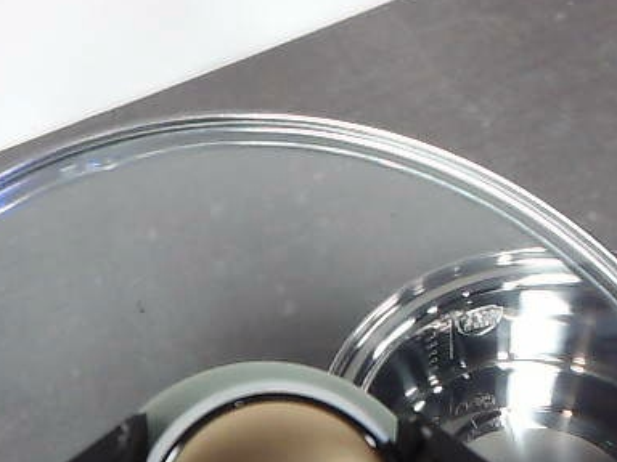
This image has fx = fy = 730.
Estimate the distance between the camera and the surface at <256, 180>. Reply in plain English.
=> That's 69.0 cm.
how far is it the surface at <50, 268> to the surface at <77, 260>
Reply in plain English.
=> Close to 2.7 cm.
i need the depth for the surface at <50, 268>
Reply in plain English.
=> About 65.9 cm.
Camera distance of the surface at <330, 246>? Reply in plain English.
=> Its depth is about 60.9 cm.
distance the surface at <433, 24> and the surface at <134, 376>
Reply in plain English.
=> I get 50.6 cm.
